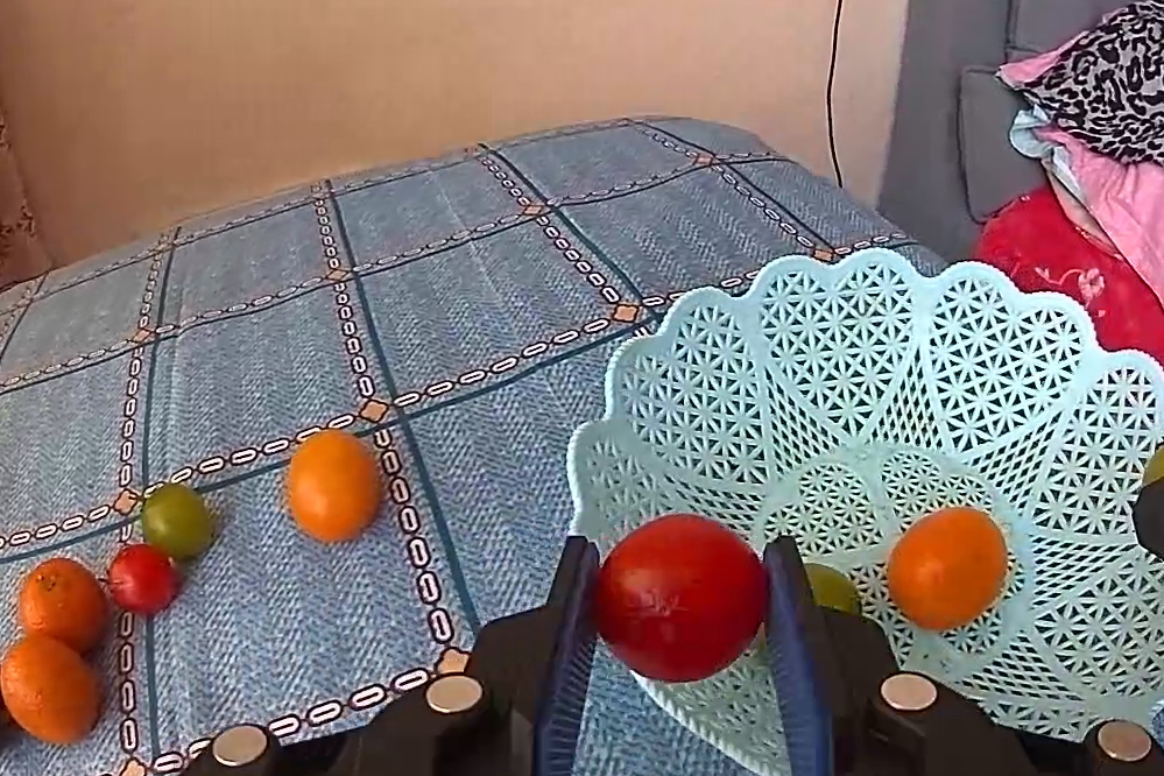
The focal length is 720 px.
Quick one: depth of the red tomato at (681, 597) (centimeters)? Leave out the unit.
10.7
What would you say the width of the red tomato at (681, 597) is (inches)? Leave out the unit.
1.1
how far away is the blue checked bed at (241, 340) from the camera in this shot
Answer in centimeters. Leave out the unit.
32.8
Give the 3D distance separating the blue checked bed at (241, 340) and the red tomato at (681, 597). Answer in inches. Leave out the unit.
12.7
